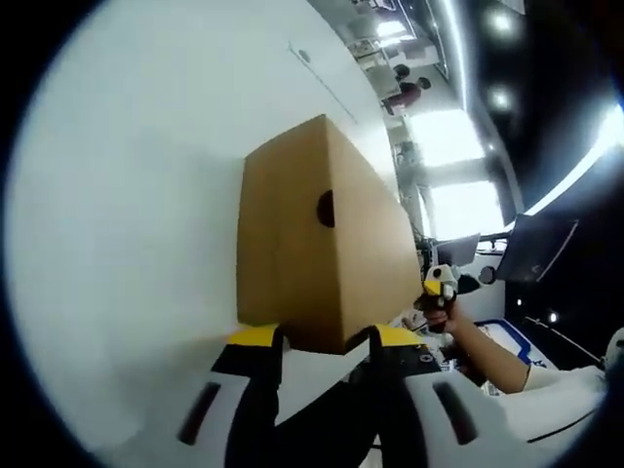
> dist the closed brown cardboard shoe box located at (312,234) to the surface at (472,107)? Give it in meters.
About 5.667 meters
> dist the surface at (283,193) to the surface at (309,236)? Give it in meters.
About 0.041 meters
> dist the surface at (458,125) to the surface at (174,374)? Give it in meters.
About 5.727 meters
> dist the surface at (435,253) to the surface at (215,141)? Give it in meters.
About 0.945 meters
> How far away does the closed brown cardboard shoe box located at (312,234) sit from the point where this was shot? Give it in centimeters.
About 11.6 centimeters
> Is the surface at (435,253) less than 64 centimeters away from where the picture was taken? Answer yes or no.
No
